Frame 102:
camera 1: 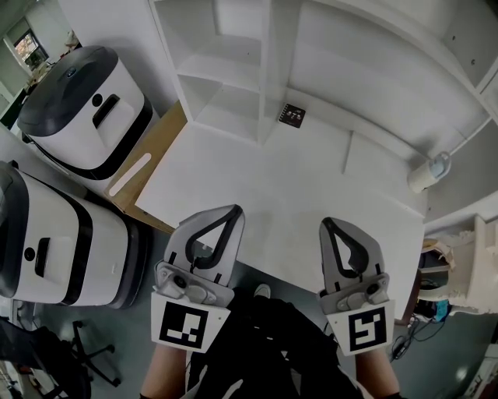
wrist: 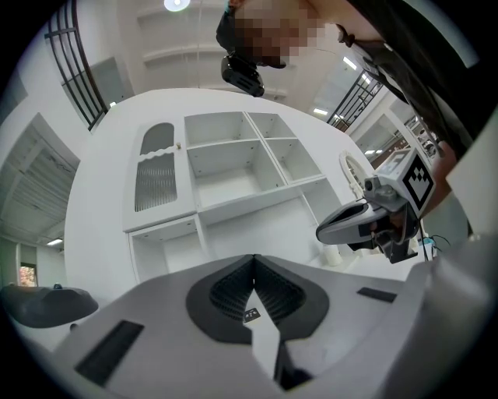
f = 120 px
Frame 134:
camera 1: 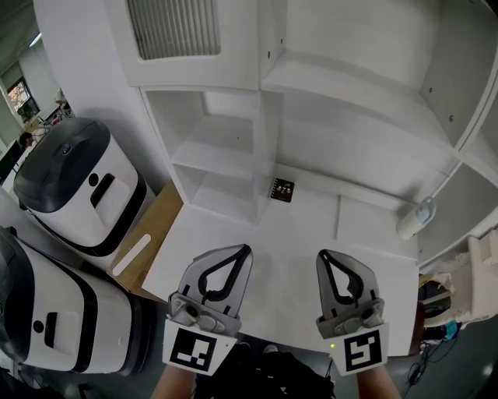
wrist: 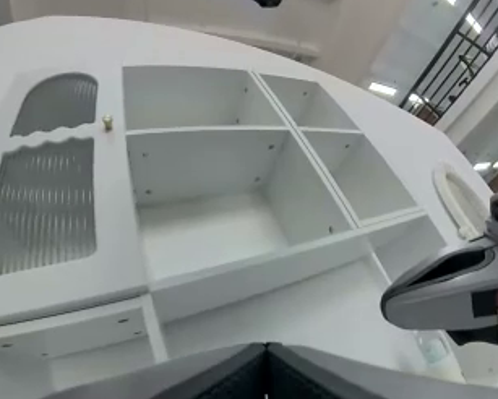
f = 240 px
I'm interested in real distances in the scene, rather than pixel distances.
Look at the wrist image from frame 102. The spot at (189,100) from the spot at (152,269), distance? about 1.655 m
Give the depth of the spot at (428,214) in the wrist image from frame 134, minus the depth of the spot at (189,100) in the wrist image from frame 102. -0.490 m
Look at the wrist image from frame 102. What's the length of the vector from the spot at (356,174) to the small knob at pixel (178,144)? about 1.839 m
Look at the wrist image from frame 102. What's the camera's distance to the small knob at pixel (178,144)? about 0.458 m
